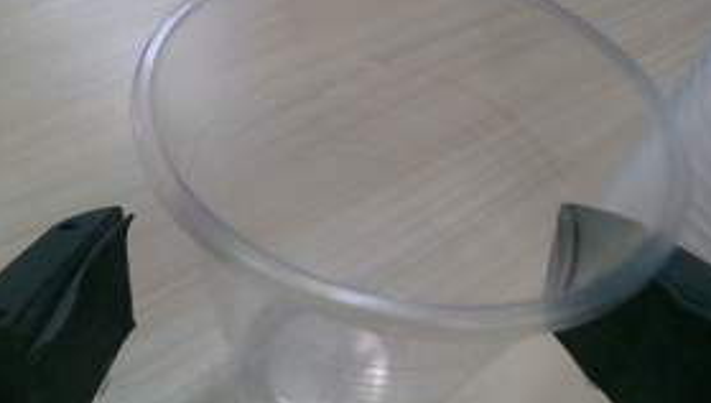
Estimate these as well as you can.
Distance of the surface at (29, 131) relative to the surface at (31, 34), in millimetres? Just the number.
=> 59
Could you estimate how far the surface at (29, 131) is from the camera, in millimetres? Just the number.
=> 180
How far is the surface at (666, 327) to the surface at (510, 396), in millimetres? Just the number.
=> 81
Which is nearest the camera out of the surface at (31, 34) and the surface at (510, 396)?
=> surface at (510, 396)
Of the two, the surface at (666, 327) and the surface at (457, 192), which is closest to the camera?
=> surface at (666, 327)
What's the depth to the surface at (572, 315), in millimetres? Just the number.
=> 72
